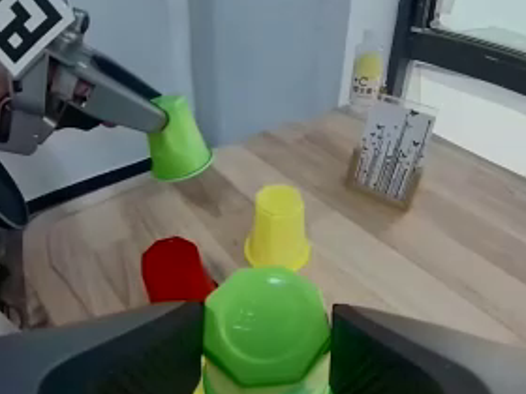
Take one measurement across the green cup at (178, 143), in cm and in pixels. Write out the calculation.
Actual span ≈ 8.5 cm
Edges: (171, 96), (184, 178)
Span in pixels = √((184 - 171)² + (178 - 96)²) = 83 px
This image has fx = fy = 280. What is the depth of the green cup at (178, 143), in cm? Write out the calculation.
Distance from the camera = focal length · actual span / span in pixels = 280 · 8.5 / 83 = 28.7 cm
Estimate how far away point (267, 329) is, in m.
0.091
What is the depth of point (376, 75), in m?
0.623
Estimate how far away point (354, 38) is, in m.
0.692
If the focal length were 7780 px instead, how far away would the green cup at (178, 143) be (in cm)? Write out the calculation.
Distance from the camera = focal length · actual span / span in pixels = 7780 · 8.5 / 83 = 796.7 cm
